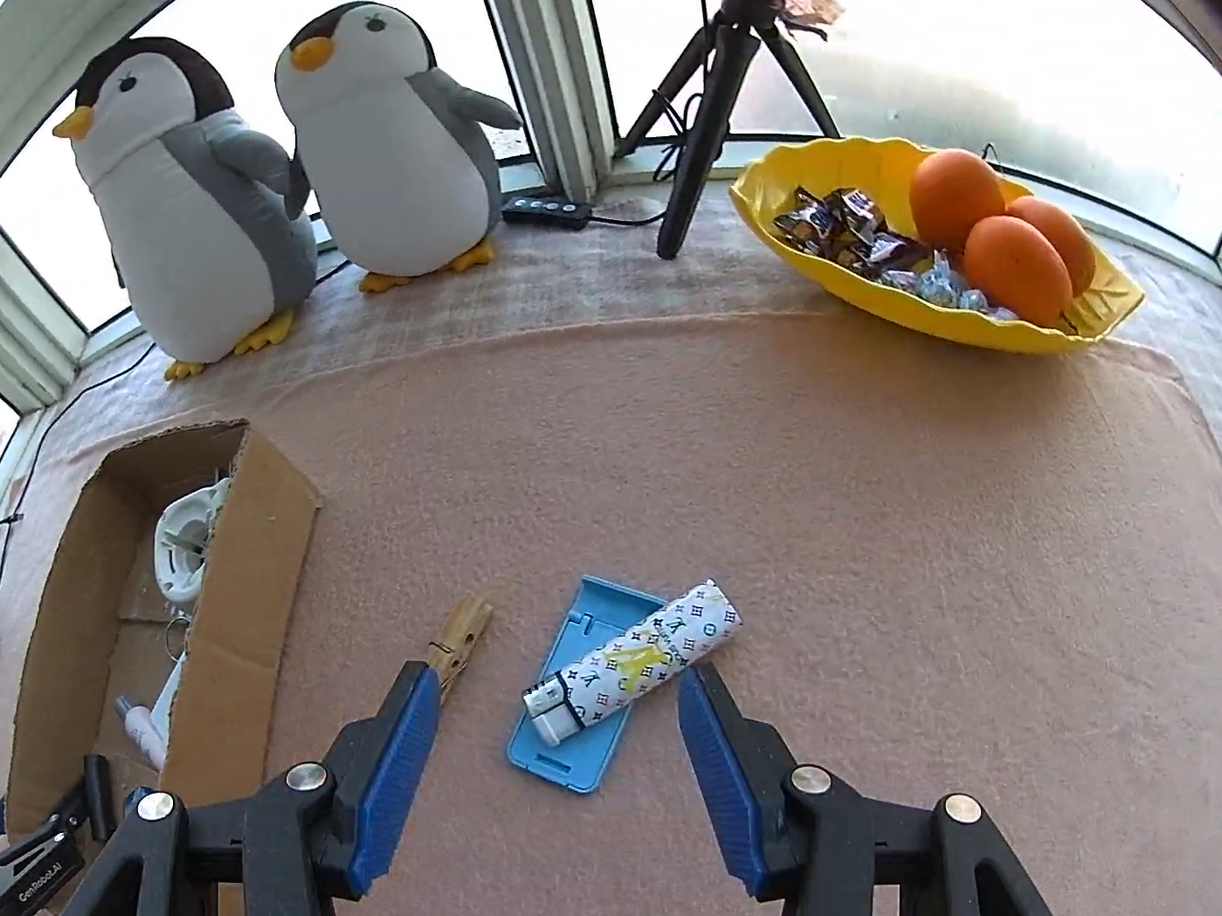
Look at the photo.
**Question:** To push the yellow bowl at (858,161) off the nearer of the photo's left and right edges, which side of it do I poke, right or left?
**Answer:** left

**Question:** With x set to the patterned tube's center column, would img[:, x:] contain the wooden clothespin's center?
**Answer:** no

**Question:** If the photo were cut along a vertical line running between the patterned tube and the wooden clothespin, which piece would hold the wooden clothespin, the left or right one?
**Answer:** left

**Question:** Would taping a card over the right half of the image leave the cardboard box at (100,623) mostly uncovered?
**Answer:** yes

